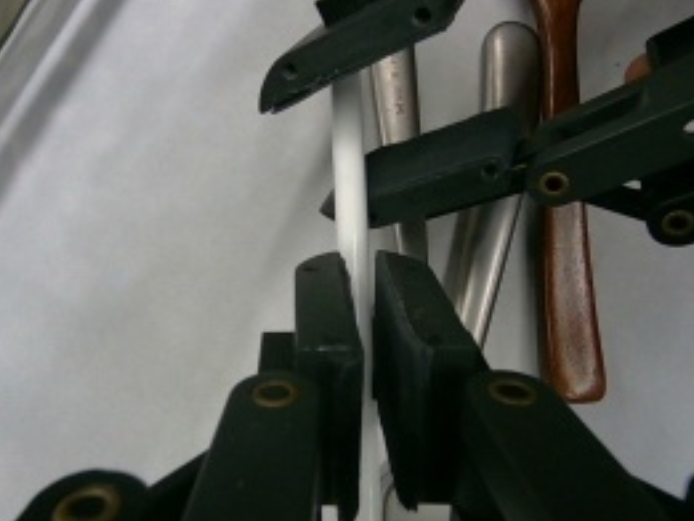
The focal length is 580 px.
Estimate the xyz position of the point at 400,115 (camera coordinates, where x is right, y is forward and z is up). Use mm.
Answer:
(15, 164, 41)

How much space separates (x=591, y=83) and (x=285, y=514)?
0.17 meters

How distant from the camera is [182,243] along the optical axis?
15.6 cm

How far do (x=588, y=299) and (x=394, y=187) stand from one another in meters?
0.07

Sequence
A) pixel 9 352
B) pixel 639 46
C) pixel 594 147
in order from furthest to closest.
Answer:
pixel 639 46, pixel 9 352, pixel 594 147

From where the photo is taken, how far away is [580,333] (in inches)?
6.19

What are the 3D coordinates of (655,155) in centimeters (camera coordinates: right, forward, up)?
(5.3, 10.3, 1.8)

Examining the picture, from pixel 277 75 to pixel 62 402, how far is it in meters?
0.10

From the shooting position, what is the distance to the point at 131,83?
160 millimetres

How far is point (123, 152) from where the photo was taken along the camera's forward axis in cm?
15.7

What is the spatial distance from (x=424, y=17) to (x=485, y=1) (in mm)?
83

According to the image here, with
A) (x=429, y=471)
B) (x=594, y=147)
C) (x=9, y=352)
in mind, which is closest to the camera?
(x=429, y=471)

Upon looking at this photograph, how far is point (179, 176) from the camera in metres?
0.16

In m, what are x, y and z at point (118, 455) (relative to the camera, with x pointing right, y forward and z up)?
(-0.060, 0.147, -0.051)

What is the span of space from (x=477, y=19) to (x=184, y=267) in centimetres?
11.2

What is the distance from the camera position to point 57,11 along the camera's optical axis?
0.16 meters

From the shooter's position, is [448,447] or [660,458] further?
[660,458]

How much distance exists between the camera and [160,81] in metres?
0.16

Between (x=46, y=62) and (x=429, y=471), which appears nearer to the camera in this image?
(x=429, y=471)

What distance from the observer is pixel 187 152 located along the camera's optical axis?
0.522ft

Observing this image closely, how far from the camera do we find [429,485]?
7.3 centimetres

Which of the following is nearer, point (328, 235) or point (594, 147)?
point (594, 147)

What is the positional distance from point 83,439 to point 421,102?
13.1cm
